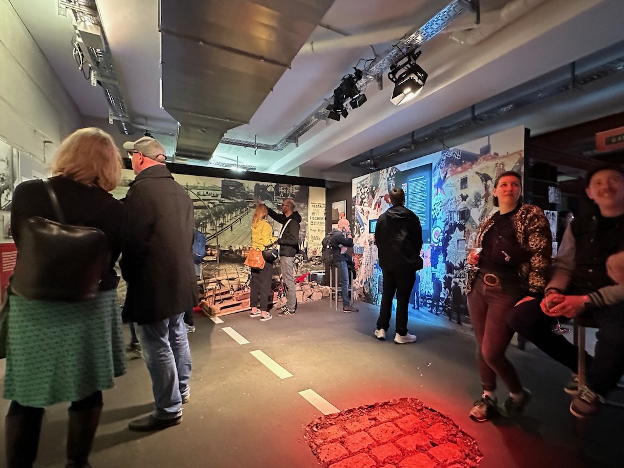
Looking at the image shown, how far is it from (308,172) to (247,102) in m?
4.03

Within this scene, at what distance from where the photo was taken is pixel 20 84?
10.4 feet

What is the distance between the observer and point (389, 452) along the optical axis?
169 cm

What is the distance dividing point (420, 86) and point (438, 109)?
3.71ft

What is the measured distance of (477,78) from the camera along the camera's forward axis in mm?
3351

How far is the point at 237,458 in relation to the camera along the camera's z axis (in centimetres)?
171

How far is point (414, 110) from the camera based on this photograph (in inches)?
167

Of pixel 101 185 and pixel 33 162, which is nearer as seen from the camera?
pixel 101 185

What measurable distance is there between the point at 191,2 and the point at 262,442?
2.70 meters

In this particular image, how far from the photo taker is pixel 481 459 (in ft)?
5.30

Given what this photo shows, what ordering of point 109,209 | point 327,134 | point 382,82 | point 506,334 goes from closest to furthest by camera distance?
1. point 109,209
2. point 506,334
3. point 382,82
4. point 327,134

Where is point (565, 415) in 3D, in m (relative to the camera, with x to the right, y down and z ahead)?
(1.66, 1.19, 1.97)

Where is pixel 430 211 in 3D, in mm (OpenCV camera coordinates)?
(1734, -326, 4636)

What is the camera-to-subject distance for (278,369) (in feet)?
9.39

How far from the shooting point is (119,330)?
5.19ft

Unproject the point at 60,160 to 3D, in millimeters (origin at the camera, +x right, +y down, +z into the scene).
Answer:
(-1067, -308, 1473)

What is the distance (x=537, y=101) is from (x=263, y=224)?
385 centimetres

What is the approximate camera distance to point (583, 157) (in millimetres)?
3088

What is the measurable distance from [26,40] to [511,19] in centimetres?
438

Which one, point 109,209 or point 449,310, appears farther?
point 449,310

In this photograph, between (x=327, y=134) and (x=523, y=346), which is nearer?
(x=523, y=346)

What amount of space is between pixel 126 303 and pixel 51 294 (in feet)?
1.89

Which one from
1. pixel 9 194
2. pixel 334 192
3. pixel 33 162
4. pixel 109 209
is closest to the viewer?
pixel 109 209
